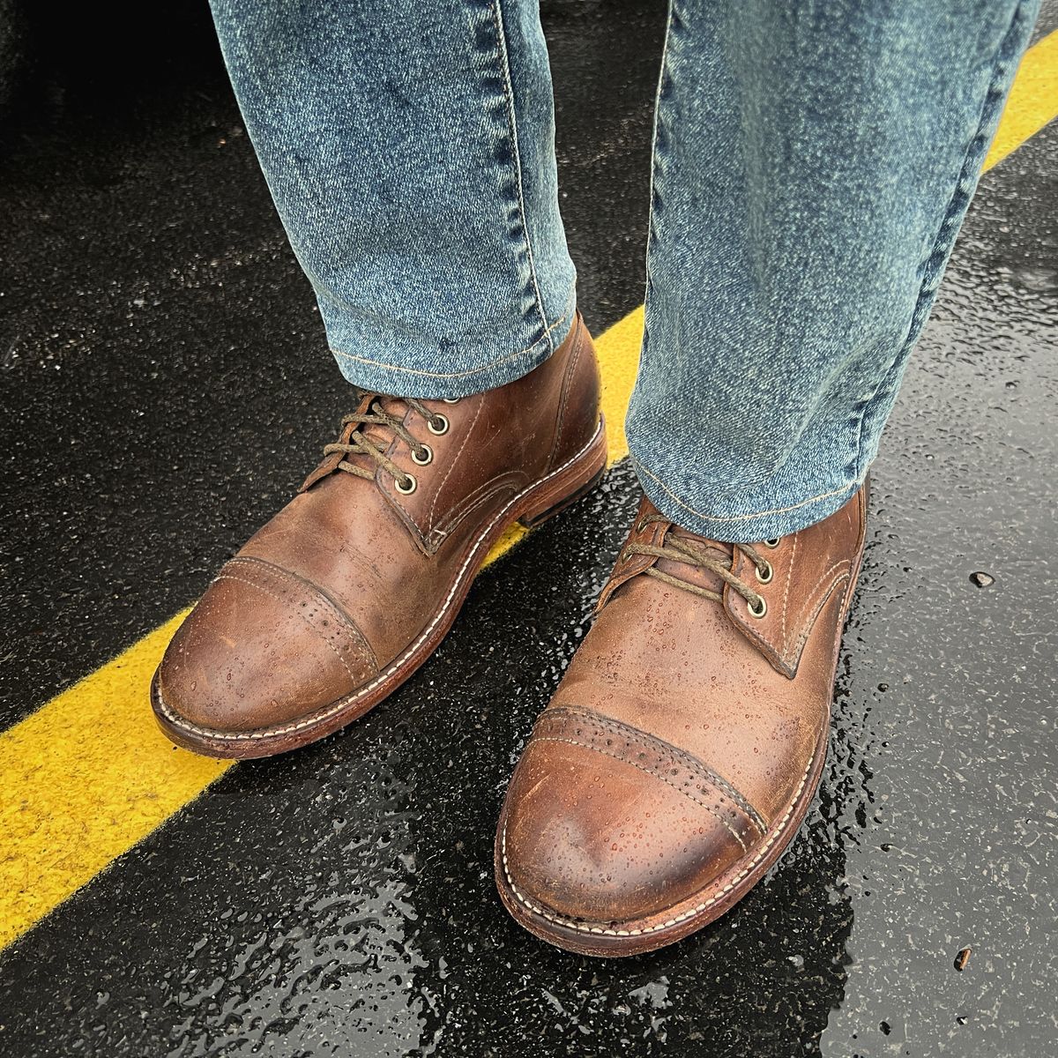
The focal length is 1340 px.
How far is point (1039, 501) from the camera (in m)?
0.799
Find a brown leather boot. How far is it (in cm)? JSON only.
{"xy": [679, 736], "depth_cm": 62.5}
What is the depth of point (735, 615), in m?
0.648
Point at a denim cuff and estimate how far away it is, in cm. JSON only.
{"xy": [444, 366], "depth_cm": 70.3}
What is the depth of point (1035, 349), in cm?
90.9
